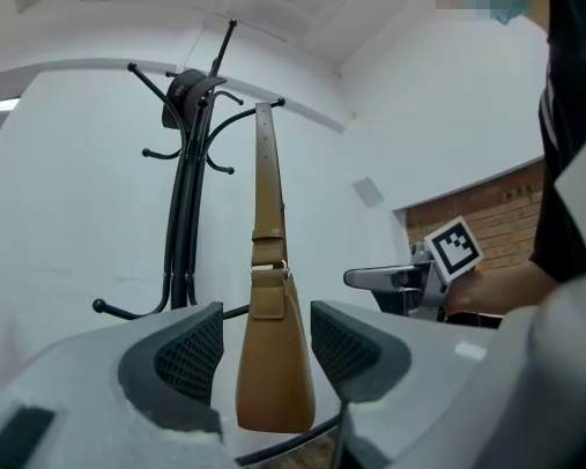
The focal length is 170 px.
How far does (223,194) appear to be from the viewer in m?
0.70

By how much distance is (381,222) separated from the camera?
119.1 cm

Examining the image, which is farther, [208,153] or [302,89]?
[302,89]

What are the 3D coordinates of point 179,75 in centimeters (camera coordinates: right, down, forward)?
(-23.8, -34.8, 24.2)

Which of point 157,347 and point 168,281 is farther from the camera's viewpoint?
point 168,281

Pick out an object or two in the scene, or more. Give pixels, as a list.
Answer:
- bag (274, 358)

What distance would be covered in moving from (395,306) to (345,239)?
838 millimetres

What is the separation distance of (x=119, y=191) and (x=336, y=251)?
3.603ft

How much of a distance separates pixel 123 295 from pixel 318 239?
0.91 m

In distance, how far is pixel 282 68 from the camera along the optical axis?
102.6 centimetres

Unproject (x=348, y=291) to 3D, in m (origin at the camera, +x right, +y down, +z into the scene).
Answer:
(0.335, 0.344, 1.025)

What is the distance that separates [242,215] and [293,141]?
0.60 m

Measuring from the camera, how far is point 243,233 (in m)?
0.73

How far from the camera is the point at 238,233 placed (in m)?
0.71

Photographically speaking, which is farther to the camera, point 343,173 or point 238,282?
point 343,173

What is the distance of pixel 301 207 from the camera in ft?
3.03

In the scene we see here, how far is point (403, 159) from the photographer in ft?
3.58

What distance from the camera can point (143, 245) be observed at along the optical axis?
1.629 ft
